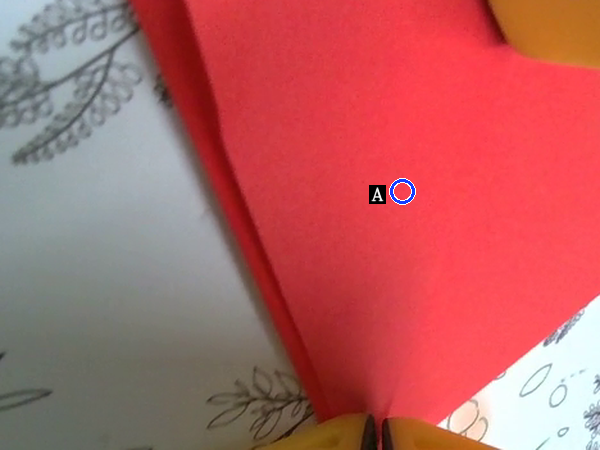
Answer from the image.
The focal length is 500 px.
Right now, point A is 4.6 cm from the gripper tips.
